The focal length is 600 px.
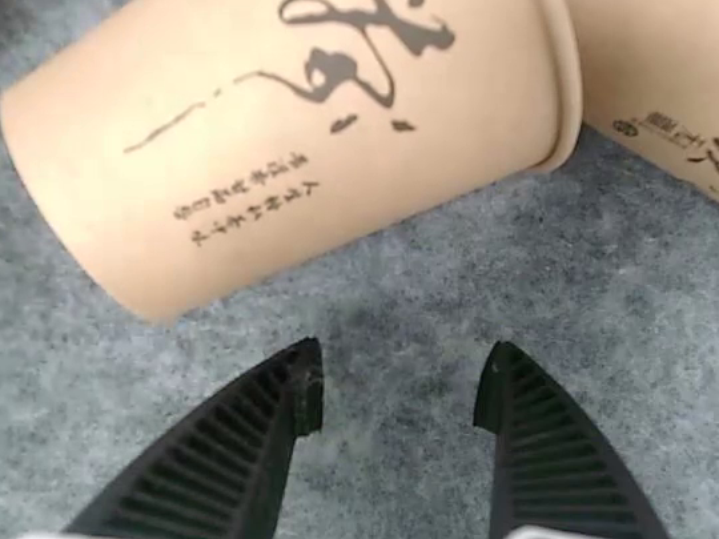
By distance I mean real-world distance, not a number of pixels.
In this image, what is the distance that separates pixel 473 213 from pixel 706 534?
94 millimetres

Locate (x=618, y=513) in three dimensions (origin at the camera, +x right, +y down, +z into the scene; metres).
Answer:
(0.035, 0.033, 0.084)

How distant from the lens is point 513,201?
156mm

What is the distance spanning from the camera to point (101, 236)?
0.314 feet

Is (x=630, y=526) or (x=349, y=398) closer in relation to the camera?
(x=630, y=526)

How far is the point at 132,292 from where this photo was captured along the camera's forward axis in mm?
103

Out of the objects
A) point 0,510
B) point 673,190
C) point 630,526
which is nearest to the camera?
point 630,526

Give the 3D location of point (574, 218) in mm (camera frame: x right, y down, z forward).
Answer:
(55, -13, 157)

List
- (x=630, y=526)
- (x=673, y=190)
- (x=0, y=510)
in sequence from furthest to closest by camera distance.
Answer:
(x=673, y=190) → (x=0, y=510) → (x=630, y=526)

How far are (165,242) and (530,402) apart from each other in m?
0.068

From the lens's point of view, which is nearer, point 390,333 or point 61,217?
point 61,217

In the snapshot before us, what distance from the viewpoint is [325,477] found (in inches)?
5.57

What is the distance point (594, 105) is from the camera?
0.125 metres

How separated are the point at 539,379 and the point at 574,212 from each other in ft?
0.197

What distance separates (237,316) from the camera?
0.147 metres

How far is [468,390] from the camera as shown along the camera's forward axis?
0.147 m

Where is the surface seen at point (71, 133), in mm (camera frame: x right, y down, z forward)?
(-45, -21, 93)

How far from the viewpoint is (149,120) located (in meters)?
0.092

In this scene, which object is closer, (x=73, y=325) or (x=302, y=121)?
(x=302, y=121)

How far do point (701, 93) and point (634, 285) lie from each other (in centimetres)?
6.0

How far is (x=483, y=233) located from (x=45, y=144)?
4.00 inches

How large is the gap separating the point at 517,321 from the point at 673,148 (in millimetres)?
53

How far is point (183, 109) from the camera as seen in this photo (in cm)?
9.2
